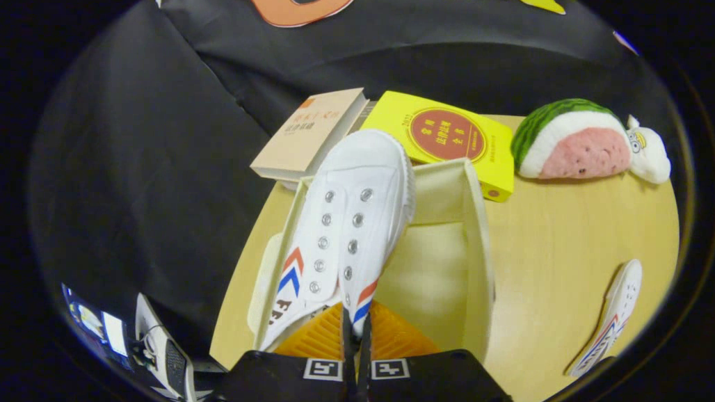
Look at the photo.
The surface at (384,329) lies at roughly 3.9 inches from the camera.
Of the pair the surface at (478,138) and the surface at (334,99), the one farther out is the surface at (334,99).
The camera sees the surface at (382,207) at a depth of 4.9 inches.
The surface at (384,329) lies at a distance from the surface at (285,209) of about 17.7 inches.
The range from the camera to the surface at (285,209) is 20.0 inches.
